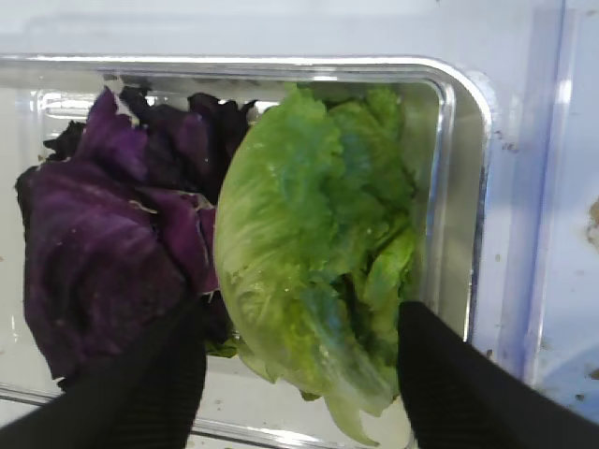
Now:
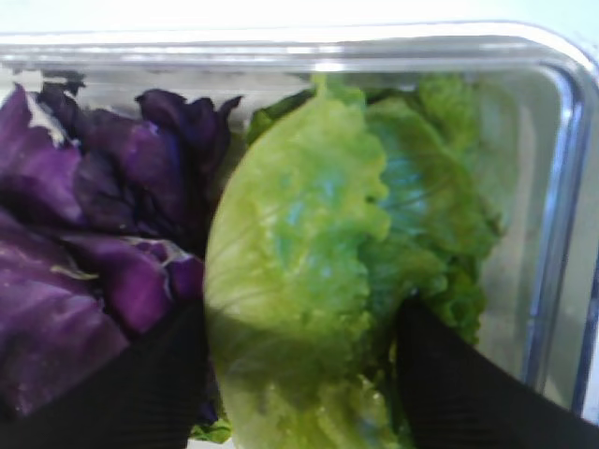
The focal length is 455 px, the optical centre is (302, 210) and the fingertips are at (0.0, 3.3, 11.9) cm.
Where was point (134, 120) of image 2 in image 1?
[186, 112]
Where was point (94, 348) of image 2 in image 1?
[148, 267]
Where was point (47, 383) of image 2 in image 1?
[114, 293]
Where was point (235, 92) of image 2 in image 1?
[251, 97]
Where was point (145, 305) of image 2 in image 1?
[183, 238]
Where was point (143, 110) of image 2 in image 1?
[191, 107]
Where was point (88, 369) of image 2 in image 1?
[143, 282]
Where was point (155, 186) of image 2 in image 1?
[196, 157]
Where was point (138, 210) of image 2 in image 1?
[184, 172]
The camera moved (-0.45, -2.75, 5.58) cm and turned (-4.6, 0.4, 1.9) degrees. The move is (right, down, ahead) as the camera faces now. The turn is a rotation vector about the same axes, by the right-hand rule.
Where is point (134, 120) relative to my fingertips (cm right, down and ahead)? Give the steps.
In image 1: (186, 112)
Lens distortion: small
Corrected for the turn = (186, 112) rotated by (4.6, -0.4, -1.9) degrees = (176, 77)
Shift in y = 77 - 120 = -43 px
Pixels from centre = 77 - 210 = -133 px
Depth = (focal length × move down - pixels from centre × move ahead) / shift = (455 × (-2.75) - (-133) × 5.58) / (-43) = (-1251.25 - (-742.14)) / (-43) = -509.11 / (-43) = 11.8 cm
Right of the camera = (x - centre x) × depth / focal length = (134 - 302) × 11.8 / 455 = -4.4 cm
Down from the camera = (y - centre y) × depth / focal length = (120 - 210) × 11.8 / 455 = -2.3 cm
From the fingertips = (right, down, depth) - fingertips = (-4.4, -2.3, 11.8) - (0.0, 3.3, 11.9) = (-4.4, -5.6, -0.1) cm
Between the fingers? no
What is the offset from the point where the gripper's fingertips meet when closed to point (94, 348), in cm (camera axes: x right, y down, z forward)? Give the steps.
In image 1: (148, 267)
Lens distortion: small
Corrected for the turn = (148, 267) rotated by (4.6, -0.4, -1.9) degrees = (147, 235)
Shift in y = 235 - 348 = -113 px
Pixels from centre = 235 - 210 = 25 px
Depth = (focal length × move down - pixels from centre × move ahead) / shift = (455 × (-2.75) - 25 × 5.58) / (-113) = (-1251.25 - 139.5) / (-113) = -1390.75 / (-113) = 12.3 cm
Right of the camera = (x - centre x) × depth / focal length = (94 - 302) × 12.3 / 455 = -5.6 cm
Down from the camera = (y - centre y) × depth / focal length = (348 - 210) × 12.3 / 455 = 3.7 cm
From the fingertips = (right, down, depth) - fingertips = (-5.6, 3.7, 12.3) - (0.0, 3.3, 11.9) = (-5.6, 0.4, 0.4) cm
Between the fingers? no
